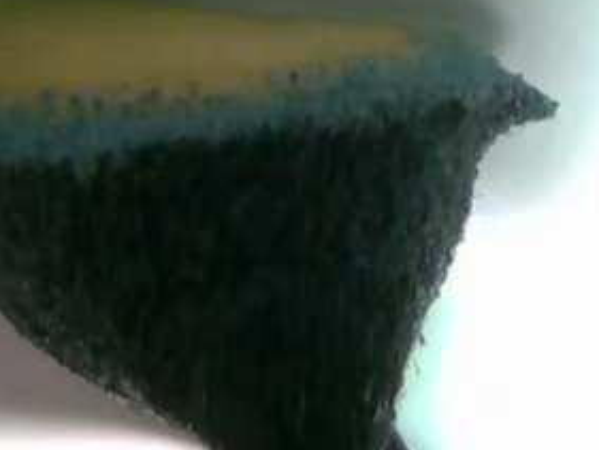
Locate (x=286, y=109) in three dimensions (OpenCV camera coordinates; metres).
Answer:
(-0.001, -0.011, 0.067)

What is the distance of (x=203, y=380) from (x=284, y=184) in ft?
0.073

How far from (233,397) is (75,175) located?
27 millimetres

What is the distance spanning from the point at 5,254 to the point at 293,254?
1.14 inches

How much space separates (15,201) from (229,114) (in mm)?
22

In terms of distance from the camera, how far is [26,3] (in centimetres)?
6.5

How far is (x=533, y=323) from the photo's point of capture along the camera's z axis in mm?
100

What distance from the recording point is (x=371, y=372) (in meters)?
0.073

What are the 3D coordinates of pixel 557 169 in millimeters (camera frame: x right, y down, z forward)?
(33, -7, 88)

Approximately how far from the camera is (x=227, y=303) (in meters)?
0.070

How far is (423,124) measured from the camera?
0.070 m

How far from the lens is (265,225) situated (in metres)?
0.068

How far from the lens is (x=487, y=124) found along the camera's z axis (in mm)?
74

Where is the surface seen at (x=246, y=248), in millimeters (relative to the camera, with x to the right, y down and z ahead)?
(-5, 2, 69)

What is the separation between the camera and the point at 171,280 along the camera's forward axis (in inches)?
2.74

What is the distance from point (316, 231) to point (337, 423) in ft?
0.067

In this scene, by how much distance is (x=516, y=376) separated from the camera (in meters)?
0.105
